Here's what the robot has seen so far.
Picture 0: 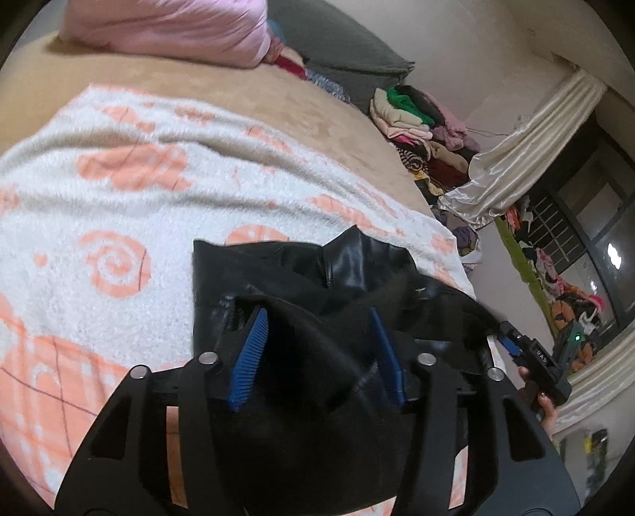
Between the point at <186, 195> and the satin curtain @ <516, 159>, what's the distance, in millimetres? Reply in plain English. Estimated: 2121 millimetres.
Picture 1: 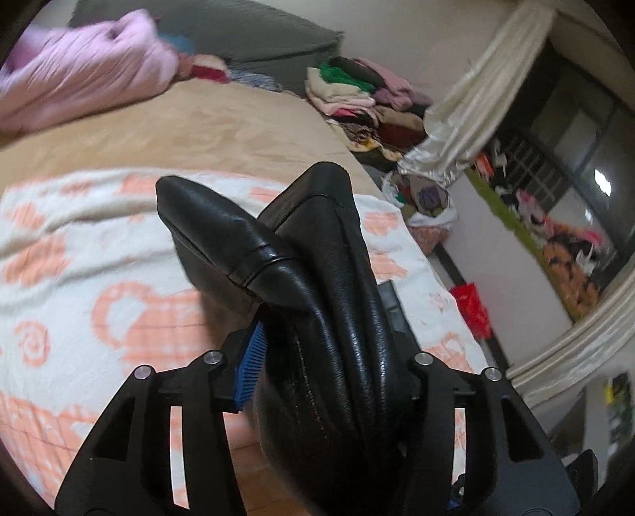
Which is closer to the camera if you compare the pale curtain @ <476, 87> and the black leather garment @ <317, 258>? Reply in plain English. The closer one is the black leather garment.
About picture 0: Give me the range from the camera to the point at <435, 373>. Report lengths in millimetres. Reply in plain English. About 66 millimetres from the camera.
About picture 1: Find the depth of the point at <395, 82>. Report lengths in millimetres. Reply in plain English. Roughly 1298 millimetres from the viewpoint.
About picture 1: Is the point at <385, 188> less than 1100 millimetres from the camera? No.
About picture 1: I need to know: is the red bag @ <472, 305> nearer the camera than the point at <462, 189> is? Yes.
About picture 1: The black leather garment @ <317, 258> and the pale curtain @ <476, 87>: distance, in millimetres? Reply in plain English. Straight line: 2033 millimetres.
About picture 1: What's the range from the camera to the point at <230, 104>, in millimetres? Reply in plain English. I'd estimate 873 millimetres.
